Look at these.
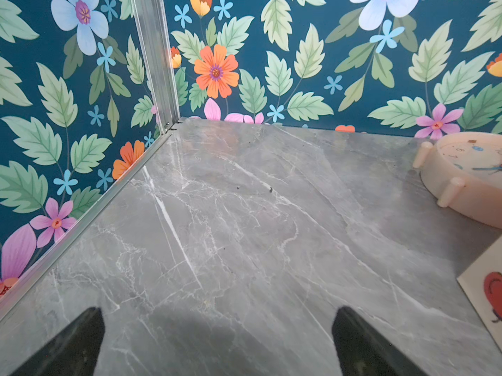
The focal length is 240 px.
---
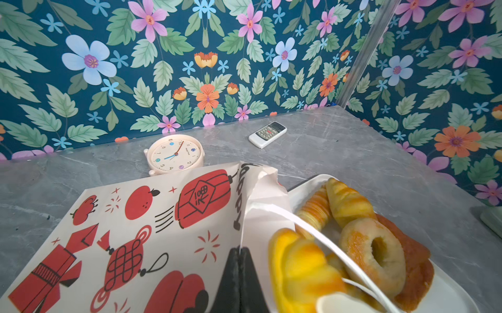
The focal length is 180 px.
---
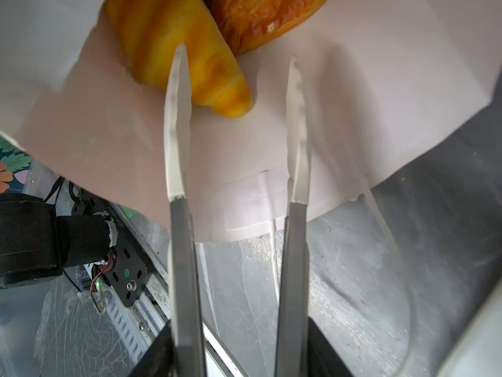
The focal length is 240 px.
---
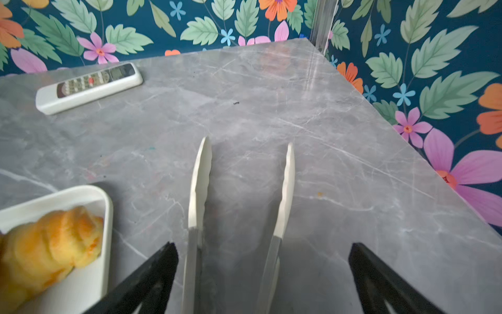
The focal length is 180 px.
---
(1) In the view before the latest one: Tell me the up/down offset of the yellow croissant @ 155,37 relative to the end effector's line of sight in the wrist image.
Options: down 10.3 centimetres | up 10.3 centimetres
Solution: up 10.3 centimetres
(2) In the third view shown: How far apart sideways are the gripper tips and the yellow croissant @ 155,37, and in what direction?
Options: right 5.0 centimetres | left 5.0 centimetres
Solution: left 5.0 centimetres
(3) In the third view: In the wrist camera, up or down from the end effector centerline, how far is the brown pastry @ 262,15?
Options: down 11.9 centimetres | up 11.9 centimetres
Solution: up 11.9 centimetres
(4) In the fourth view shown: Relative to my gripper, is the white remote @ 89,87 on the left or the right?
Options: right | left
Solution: left
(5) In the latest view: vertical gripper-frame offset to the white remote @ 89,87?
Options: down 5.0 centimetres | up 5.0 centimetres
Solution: up 5.0 centimetres
